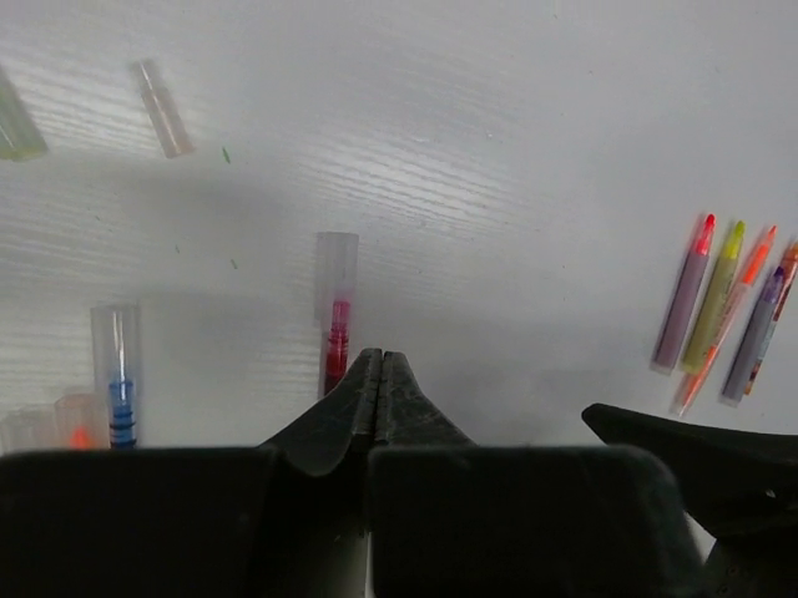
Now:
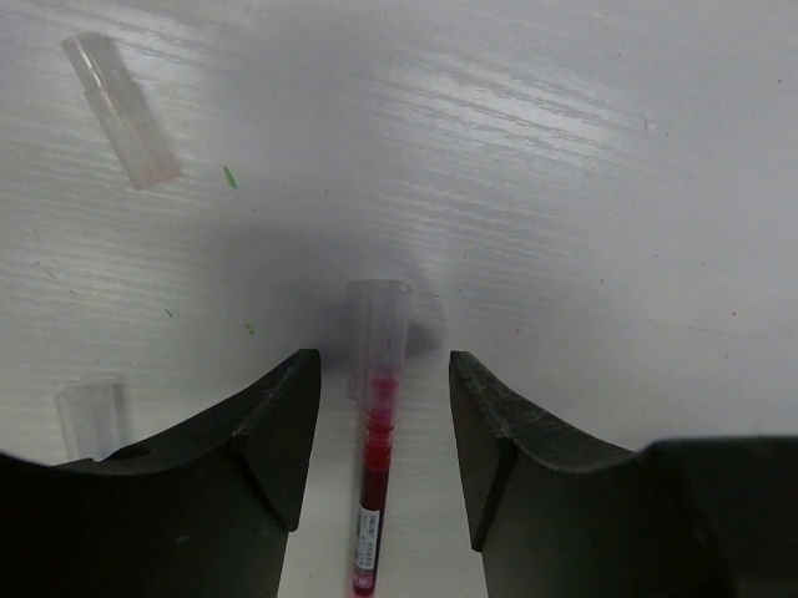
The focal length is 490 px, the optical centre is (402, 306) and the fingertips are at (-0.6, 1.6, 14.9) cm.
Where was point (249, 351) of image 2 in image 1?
[233, 281]
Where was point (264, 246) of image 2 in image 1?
[248, 202]
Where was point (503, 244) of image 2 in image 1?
[408, 207]
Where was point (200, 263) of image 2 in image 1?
[202, 213]
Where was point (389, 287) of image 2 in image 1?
[342, 234]
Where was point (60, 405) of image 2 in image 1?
[93, 315]
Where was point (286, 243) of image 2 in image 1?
[263, 201]
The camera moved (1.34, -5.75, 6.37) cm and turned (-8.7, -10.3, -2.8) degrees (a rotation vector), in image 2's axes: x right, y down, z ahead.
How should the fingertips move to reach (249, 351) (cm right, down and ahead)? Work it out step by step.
Match in image 1: (233, 281)
Lens distortion: small
Without the rotation = (233, 281) rotated by (8.7, 10.3, 2.8) degrees = (328, 202)
Shift in y = 202 − 351 = -149 px
Pixels from centre = 202 − 306 = -104 px
Depth = (focal length × move down − pixels from centre × move ahead) / shift = (490 × (-5.75) − (-104) × 6.37) / (-149) = (-2817.5 − (-662.48)) / (-149) = -2155.02 / (-149) = 14.5 cm
Right of the camera = (x − centre x) × depth / focal length = (249 − 402) × 14.5 / 490 = -4.5 cm
Down from the camera = (y − centre y) × depth / focal length = (351 − 306) × 14.5 / 490 = 1.3 cm
From the fingertips = (right, down, depth) − fingertips = (-4.5, 1.3, 14.5) − (-0.6, 1.6, 14.9) = (-3.9, -0.3, -0.4) cm
Between the fingers? maybe
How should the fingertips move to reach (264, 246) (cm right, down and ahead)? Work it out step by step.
Match in image 1: (248, 202)
Lens distortion: small
Without the rotation = (248, 202) rotated by (8.7, 10.3, 2.8) degrees = (343, 121)
Shift in y = 121 − 246 = -125 px
Pixels from centre = 121 − 306 = -185 px
Depth = (focal length × move down − pixels from centre × move ahead) / shift = (490 × (-5.75) − (-185) × 6.37) / (-125) = (-2817.5 − (-1178.45)) / (-125) = -1639.05 / (-125) = 13.1 cm
Right of the camera = (x − centre x) × depth / focal length = (264 − 402) × 13.1 / 490 = -3.7 cm
Down from the camera = (y − centre y) × depth / focal length = (246 − 306) × 13.1 / 490 = -1.6 cm
From the fingertips = (right, down, depth) − fingertips = (-3.7, -1.6, 13.1) − (-0.6, 1.6, 14.9) = (-3.1, -3.2, -1.8) cm
Between the fingers? no
